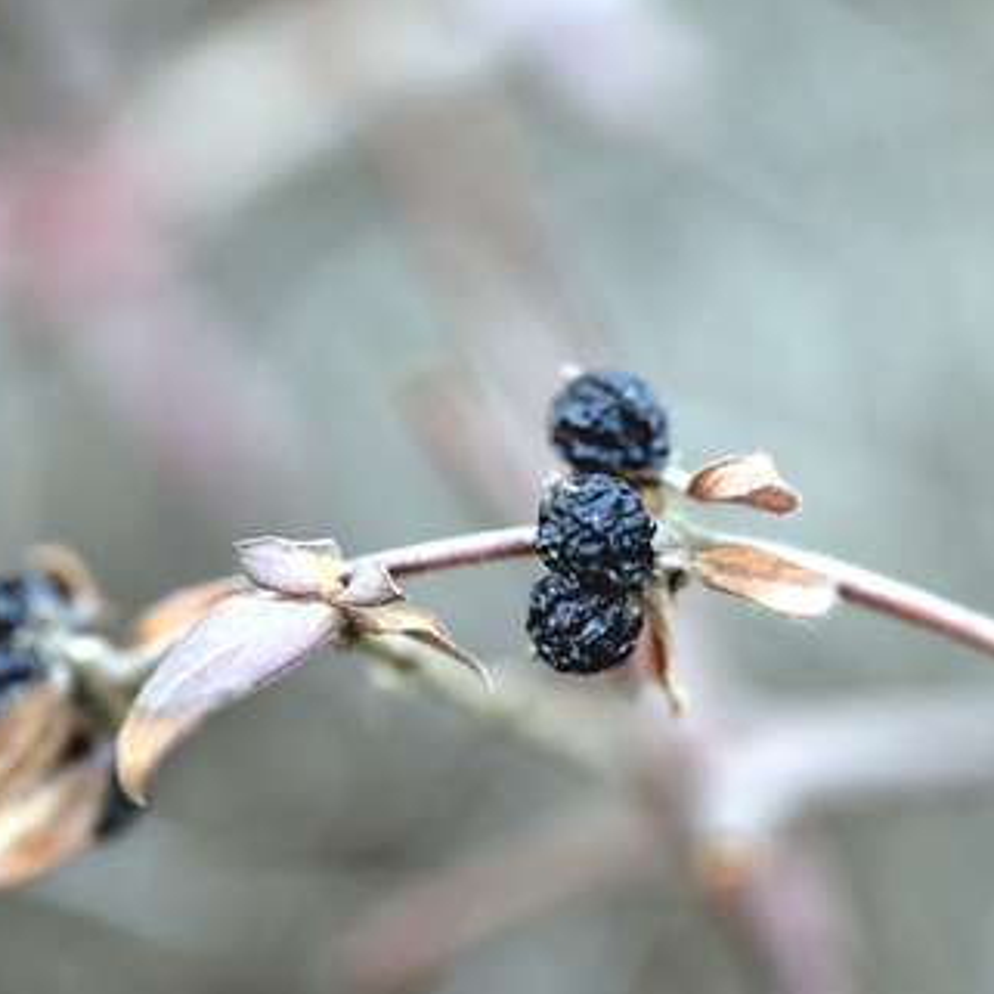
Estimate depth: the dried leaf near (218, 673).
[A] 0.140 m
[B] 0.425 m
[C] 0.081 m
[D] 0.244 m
[A]
